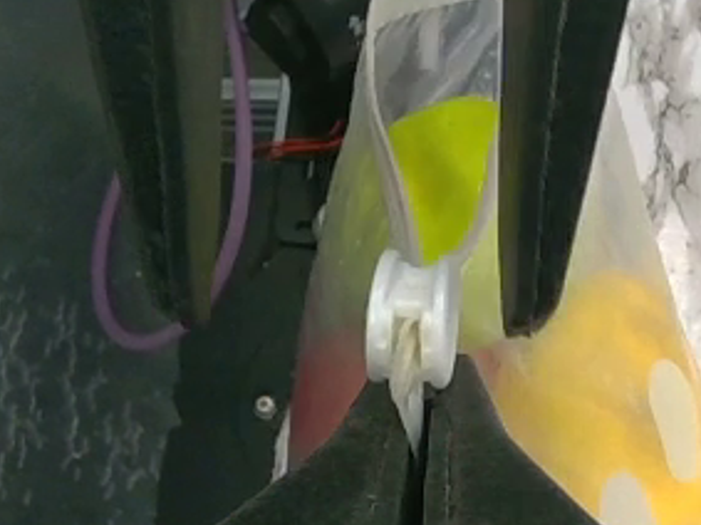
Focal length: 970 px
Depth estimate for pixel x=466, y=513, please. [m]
0.084 meters
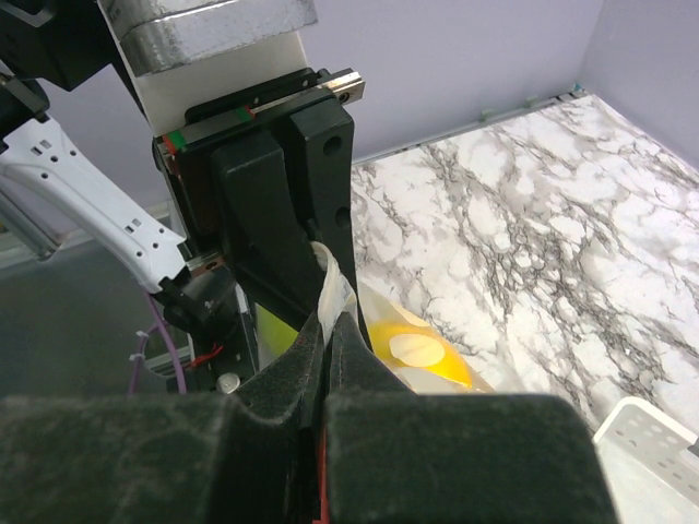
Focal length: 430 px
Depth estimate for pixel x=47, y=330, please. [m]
0.621 meters
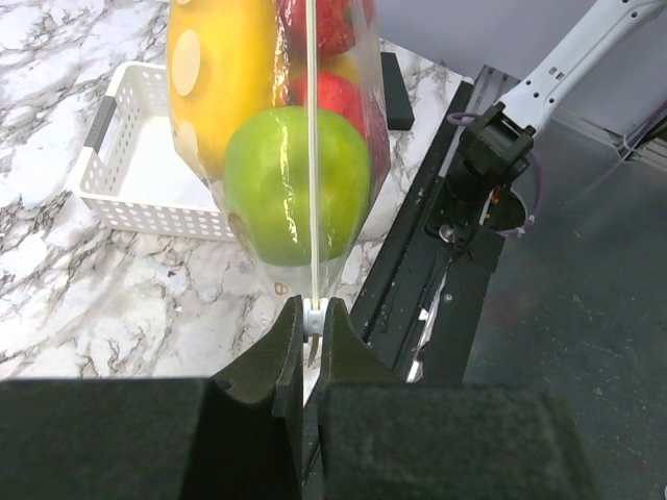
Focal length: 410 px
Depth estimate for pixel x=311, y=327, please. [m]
0.133 meters
